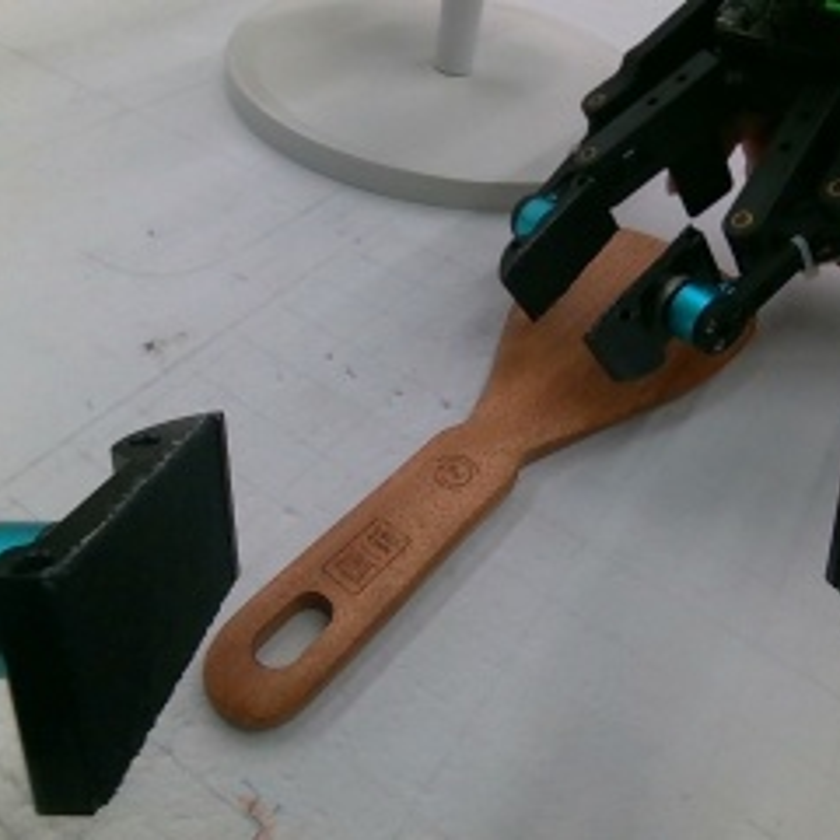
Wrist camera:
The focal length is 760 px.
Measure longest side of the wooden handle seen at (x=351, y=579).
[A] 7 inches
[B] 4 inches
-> B
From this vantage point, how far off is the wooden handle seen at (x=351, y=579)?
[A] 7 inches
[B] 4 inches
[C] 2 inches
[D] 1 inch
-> A
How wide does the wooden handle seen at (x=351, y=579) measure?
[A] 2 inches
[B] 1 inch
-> B
